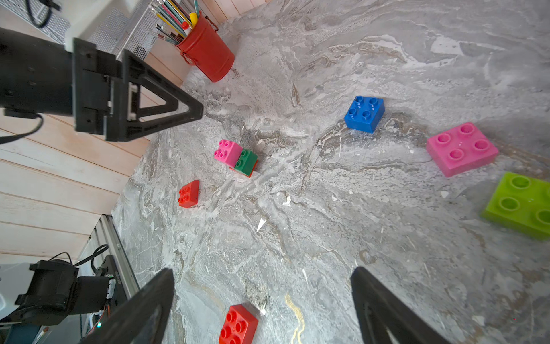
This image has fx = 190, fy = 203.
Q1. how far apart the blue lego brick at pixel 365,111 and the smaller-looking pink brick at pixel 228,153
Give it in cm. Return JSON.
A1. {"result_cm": 18.5}

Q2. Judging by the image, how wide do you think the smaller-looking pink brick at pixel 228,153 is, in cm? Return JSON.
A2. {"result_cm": 3.5}

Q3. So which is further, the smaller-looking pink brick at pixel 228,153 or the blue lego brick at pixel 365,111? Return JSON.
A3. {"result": "smaller-looking pink brick"}

